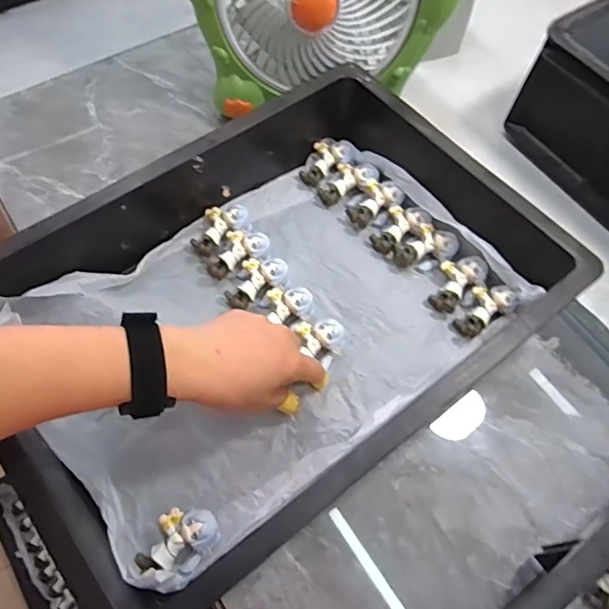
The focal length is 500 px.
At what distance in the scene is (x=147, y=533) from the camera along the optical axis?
1.198ft

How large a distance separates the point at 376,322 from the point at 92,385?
0.266m

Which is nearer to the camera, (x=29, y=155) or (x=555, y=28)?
(x=555, y=28)

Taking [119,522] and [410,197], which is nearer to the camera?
[119,522]

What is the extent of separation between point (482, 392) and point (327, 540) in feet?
0.616

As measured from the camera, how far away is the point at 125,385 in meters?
0.289

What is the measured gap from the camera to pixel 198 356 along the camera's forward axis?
1.033 ft

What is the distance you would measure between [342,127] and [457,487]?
1.213 ft

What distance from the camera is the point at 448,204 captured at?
19.94 inches

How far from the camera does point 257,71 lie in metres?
0.547

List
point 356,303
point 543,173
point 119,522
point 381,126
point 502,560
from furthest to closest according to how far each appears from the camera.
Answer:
point 543,173 > point 381,126 > point 356,303 > point 502,560 > point 119,522

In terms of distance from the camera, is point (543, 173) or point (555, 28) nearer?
point (555, 28)

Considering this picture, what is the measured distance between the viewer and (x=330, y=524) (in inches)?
15.18

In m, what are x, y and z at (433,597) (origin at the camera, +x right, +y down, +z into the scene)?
(0.096, 0.221, 0.365)

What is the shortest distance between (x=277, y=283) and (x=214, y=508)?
0.204 m

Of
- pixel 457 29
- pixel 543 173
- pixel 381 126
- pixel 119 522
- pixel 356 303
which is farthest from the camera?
pixel 457 29

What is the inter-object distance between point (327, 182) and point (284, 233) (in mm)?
75

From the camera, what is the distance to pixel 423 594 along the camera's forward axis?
36.6 centimetres

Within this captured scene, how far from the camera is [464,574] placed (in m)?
0.377

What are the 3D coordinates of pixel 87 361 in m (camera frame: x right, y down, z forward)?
(-0.123, 0.033, 0.275)

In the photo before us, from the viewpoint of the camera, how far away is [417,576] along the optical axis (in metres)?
0.372

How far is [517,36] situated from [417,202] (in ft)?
1.200

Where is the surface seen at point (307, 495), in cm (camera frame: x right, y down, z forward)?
(0.1, 12.3, 31.1)
